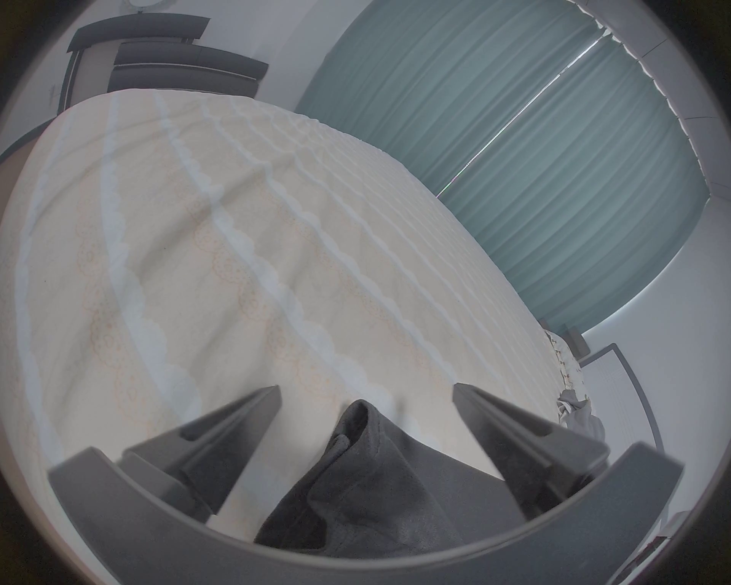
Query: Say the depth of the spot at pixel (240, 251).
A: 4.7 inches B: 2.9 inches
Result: A
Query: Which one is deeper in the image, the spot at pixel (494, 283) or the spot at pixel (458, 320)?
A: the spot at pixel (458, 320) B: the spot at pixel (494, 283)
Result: B
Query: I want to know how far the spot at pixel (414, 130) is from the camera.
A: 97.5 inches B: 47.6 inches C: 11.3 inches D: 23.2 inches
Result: B
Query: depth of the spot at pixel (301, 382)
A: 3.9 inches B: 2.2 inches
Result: A
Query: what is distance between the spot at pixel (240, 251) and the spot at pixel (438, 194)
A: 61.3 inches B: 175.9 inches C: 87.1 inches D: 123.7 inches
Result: A
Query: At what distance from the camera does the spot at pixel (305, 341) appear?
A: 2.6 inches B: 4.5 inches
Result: B
